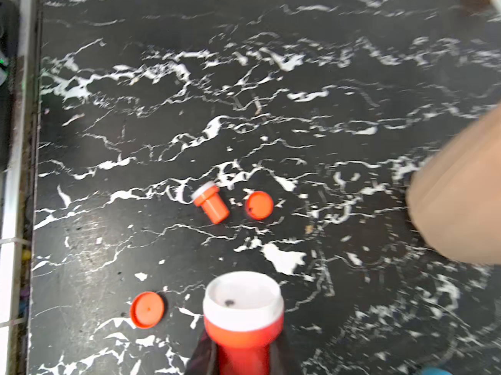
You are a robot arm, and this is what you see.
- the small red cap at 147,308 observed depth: 0.217 meters
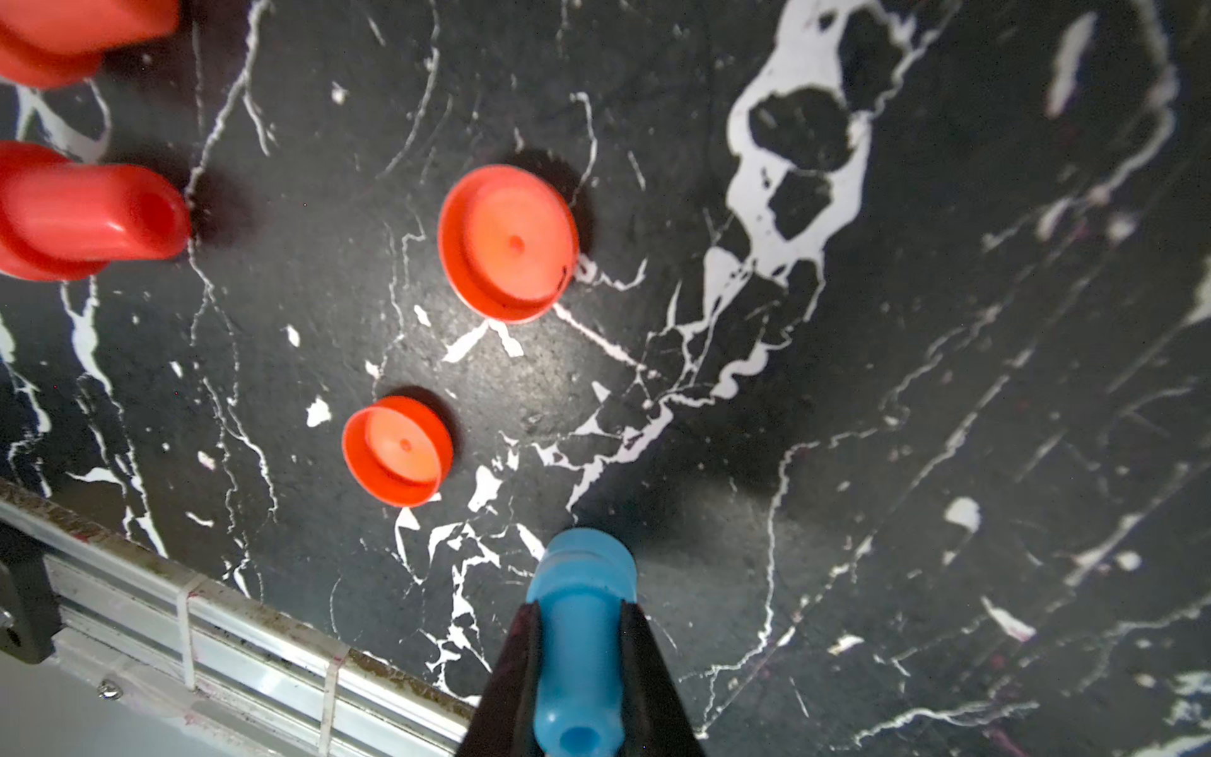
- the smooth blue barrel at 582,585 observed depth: 0.091 meters
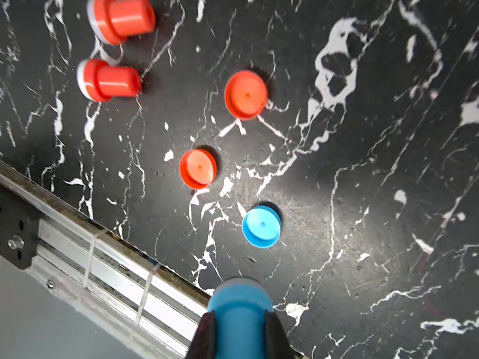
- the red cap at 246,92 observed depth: 0.160 meters
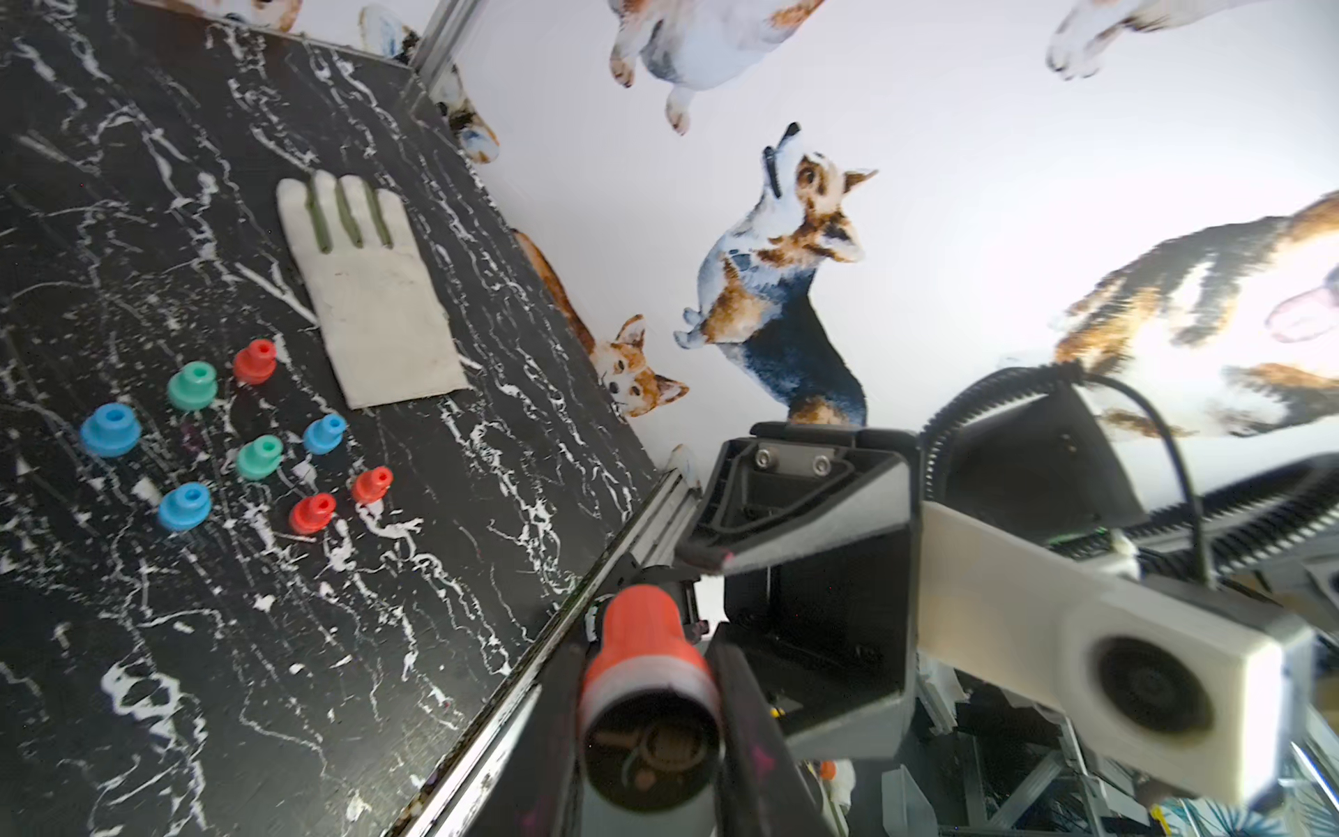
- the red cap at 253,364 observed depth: 0.372 meters
